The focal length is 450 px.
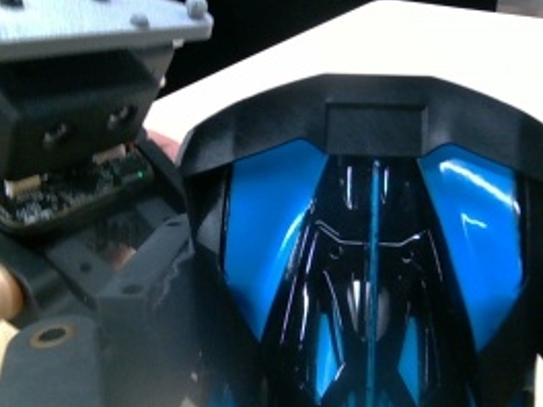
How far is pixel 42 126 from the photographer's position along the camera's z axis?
11.1cm

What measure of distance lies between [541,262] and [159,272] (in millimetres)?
62

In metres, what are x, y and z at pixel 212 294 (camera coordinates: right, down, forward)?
(-0.010, 0.015, 0.076)

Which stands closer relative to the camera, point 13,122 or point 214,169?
point 214,169

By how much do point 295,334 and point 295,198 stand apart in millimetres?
22

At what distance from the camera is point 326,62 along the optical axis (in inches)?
20.70

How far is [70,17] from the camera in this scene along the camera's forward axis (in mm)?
103

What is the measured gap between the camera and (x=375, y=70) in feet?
1.553

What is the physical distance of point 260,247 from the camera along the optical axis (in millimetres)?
74

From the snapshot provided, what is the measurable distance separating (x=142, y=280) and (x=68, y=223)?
0.074 m

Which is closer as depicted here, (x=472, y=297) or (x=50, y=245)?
(x=472, y=297)

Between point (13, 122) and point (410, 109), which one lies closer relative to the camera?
point (410, 109)

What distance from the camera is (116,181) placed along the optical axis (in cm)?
14.2

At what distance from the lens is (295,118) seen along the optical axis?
71 millimetres

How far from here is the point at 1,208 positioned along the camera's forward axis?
0.411 feet

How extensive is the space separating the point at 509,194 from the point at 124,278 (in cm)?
6.1

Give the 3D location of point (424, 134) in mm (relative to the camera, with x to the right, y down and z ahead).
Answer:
(24, -11, 68)

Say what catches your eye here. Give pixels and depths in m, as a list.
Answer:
- toy car (375, 274): 0.071 m
